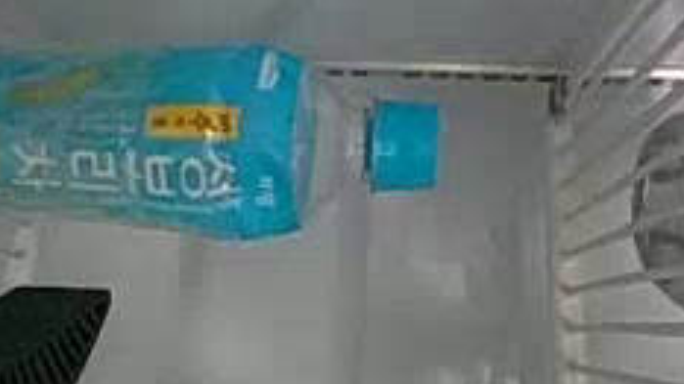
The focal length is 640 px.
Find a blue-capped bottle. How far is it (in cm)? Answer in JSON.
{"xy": [136, 142], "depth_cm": 19.2}
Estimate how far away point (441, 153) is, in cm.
35.4
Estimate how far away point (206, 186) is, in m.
0.192
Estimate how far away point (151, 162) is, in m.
0.192
